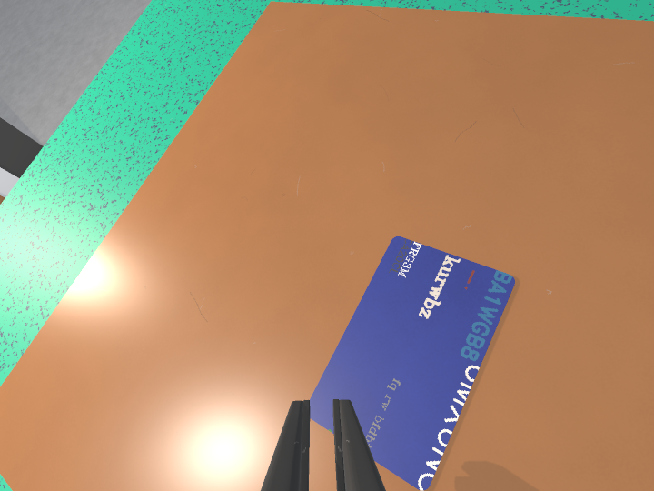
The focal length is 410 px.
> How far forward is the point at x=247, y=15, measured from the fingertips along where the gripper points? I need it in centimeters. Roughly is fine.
23 centimeters
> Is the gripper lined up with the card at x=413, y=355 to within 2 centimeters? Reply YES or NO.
NO
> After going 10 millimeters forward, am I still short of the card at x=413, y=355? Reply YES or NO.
YES
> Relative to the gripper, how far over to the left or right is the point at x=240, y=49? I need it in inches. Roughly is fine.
left by 2 inches
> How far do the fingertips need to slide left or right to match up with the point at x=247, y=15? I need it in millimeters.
left by 51 millimeters
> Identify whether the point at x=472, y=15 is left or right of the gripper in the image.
right
